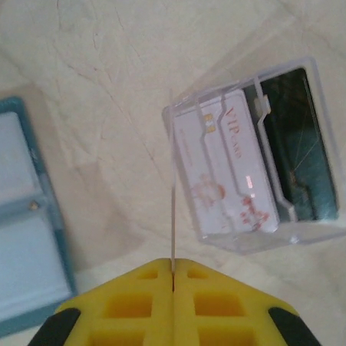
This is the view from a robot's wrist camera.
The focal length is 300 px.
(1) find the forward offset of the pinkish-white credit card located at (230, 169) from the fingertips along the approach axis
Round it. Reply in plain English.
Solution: The axial distance from the jaws to the pinkish-white credit card located at (230, 169) is 4 inches.
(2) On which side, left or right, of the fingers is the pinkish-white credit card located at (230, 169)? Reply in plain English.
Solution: To line up with the pinkish-white credit card located at (230, 169), the gripper must shift right.
